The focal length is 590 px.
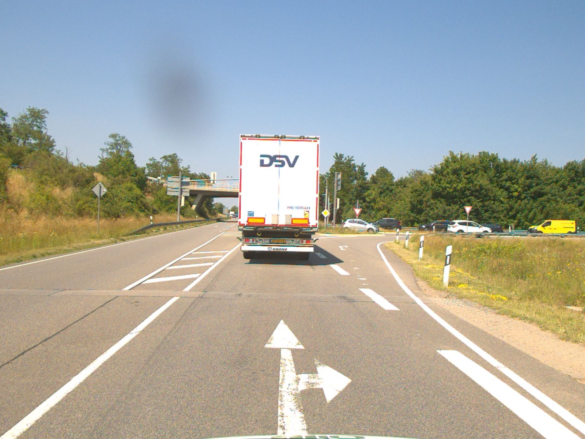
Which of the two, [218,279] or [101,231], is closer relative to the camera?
[218,279]

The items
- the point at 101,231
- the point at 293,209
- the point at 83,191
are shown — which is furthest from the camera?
the point at 83,191

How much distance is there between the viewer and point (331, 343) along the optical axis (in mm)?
7261

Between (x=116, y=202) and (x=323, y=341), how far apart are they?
164 feet

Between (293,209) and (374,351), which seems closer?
(374,351)

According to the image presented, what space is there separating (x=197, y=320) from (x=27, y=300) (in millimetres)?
3628

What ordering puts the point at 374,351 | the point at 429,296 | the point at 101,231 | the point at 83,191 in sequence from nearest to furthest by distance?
1. the point at 374,351
2. the point at 429,296
3. the point at 101,231
4. the point at 83,191

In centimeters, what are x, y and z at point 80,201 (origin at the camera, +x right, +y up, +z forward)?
(-1730, 141, 4789)

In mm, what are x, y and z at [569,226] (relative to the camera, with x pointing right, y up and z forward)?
(32433, -774, 69405)

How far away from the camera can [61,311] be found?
29.9ft

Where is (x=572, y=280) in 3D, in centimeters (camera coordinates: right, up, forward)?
(608, -126, 1288)

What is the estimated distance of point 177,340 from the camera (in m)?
7.14

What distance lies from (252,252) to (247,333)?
44.1 ft

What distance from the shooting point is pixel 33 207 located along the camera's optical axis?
34973 millimetres

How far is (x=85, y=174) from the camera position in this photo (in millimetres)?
58354

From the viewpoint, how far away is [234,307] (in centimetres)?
986

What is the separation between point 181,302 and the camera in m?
10.2

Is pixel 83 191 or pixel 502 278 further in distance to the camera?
pixel 83 191

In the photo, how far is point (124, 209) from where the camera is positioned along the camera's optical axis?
59235 millimetres

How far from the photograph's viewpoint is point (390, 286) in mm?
13662

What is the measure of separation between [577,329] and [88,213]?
4514cm

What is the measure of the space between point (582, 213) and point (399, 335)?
77.9 meters

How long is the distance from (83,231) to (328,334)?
3012 cm
